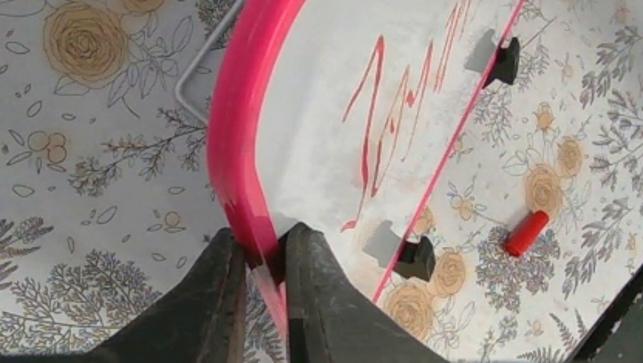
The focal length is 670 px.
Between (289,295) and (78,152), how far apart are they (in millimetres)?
222

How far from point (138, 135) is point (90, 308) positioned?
3.26 inches

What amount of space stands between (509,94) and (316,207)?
13.47 inches

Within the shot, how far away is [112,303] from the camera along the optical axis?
301 millimetres

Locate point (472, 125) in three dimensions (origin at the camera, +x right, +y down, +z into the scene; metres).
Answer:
(0.097, -0.037, 0.439)

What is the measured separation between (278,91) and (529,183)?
1.270 ft

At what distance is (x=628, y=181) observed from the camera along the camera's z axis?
0.537 m

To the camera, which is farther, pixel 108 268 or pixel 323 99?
pixel 108 268

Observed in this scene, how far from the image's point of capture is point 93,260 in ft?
0.975

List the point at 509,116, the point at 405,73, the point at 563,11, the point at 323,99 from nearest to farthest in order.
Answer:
the point at 323,99 → the point at 405,73 → the point at 509,116 → the point at 563,11

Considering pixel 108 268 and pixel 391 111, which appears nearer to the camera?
pixel 391 111

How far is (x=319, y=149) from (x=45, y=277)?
0.193 metres

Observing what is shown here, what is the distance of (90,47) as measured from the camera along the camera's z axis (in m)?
0.300

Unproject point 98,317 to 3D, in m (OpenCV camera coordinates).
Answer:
(-0.101, 0.062, 0.297)

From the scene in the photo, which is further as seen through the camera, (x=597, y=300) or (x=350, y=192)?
(x=597, y=300)

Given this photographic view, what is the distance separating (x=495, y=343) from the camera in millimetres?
442

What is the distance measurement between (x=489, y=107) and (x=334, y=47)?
344mm

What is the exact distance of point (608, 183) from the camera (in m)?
0.521

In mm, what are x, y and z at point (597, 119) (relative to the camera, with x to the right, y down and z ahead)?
(210, -48, 519)

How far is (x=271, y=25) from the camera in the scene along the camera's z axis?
0.318 ft

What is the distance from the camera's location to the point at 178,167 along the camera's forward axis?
0.323 meters

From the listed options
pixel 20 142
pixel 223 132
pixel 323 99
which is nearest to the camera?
pixel 223 132

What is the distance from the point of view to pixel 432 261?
1.205ft
